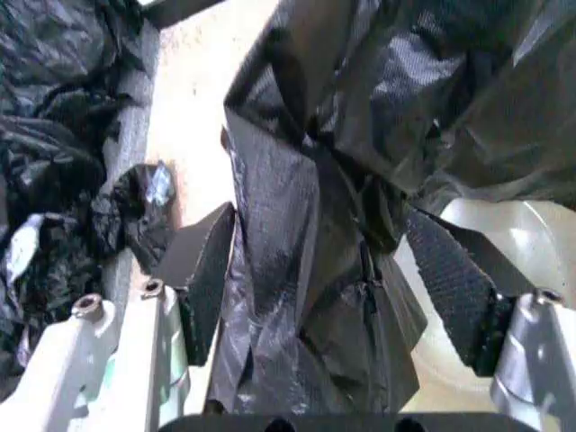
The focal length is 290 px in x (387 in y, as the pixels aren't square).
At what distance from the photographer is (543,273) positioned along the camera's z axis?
313mm

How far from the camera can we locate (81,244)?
0.57 metres

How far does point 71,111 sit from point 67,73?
0.188ft

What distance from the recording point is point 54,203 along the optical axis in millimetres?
592

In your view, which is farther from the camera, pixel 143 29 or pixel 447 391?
pixel 143 29

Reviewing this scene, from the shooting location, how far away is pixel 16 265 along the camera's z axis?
50.3 centimetres

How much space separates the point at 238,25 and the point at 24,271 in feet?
1.68

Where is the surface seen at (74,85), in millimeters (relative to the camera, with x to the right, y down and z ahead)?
(-435, -203, 597)

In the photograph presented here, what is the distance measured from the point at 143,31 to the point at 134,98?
11.6 cm

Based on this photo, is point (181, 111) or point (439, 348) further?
point (181, 111)

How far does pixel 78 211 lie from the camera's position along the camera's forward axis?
2.012ft

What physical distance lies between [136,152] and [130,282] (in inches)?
8.80

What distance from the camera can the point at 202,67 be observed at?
60.3cm

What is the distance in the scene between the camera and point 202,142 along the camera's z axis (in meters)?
0.57

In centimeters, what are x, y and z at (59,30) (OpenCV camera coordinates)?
(-43.3, -26.8, 55.6)

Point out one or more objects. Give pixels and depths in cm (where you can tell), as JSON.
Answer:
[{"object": "bin", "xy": [508, 235], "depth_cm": 33.1}, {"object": "bag", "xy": [334, 180]}]

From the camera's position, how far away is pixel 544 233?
0.32 m

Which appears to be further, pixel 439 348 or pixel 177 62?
pixel 177 62
